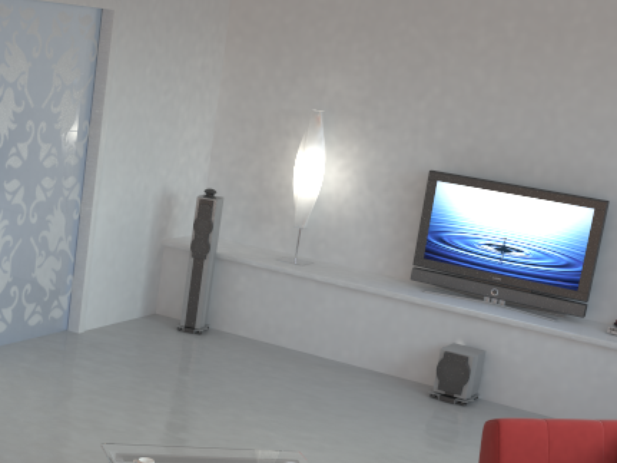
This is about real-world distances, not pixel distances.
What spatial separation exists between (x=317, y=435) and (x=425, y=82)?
3.40 metres

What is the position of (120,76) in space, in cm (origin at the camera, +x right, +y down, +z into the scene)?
(-143, -118, 968)

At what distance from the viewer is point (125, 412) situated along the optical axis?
7.98m

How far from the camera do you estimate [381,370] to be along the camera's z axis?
1000 cm

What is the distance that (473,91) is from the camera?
10173mm

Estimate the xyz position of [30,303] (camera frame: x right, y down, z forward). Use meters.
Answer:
(-2.06, 0.53, 9.31)

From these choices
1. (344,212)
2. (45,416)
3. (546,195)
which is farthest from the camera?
(344,212)

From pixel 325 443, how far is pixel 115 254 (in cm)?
289

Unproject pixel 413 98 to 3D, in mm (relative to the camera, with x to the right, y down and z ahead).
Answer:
(812, -1046, 10385)

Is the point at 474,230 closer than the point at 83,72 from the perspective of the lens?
No

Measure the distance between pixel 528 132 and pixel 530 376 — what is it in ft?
6.13

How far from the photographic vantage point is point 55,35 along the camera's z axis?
8.98 m

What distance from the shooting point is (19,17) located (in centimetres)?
859

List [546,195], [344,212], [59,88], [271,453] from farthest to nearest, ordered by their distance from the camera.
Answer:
[344,212], [546,195], [59,88], [271,453]

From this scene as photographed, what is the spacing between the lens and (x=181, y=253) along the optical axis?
10695 millimetres

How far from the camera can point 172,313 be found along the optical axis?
10.8m

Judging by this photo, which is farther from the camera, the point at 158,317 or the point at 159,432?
the point at 158,317

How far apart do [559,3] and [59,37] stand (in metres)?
3.70

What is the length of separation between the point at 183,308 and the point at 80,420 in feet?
8.97

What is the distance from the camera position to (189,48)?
10.5 m

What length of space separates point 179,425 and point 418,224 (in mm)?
3291

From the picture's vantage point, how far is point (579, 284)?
9.68 meters

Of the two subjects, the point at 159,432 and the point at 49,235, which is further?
the point at 49,235
